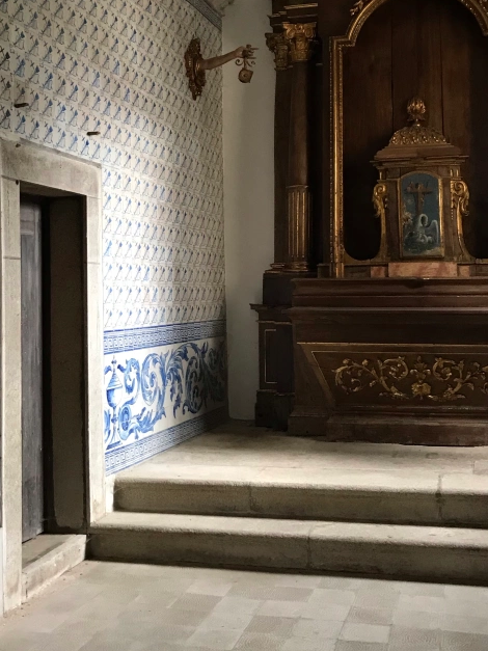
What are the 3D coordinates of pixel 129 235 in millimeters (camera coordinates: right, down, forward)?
(-639, -503, 4997)

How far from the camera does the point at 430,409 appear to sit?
5596 mm

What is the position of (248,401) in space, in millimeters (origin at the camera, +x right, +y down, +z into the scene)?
(32, 551, 6730)

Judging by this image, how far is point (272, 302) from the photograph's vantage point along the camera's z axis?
630 cm

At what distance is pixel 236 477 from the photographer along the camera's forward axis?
184 inches

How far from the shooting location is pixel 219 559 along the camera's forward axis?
4309 millimetres

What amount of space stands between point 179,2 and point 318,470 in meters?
3.19

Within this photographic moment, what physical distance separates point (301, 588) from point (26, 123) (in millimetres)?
2335

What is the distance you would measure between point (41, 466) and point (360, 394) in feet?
6.99

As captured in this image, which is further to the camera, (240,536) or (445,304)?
(445,304)

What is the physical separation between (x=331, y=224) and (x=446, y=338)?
1.11 metres

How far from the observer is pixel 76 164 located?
4.32 metres

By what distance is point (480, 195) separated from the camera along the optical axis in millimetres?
6078

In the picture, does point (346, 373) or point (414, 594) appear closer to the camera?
point (414, 594)

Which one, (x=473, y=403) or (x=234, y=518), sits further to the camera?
(x=473, y=403)

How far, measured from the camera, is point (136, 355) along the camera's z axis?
5057 mm

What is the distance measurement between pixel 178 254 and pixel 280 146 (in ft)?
4.31

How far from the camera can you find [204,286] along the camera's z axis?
248 inches

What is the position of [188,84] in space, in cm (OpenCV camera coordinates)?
(-37, -163, 600)

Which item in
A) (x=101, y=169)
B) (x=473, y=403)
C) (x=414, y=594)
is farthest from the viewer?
(x=473, y=403)

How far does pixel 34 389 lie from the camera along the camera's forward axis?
442 centimetres

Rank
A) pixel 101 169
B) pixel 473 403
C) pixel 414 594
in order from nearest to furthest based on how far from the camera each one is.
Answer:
pixel 414 594, pixel 101 169, pixel 473 403

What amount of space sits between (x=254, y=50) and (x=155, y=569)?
366cm
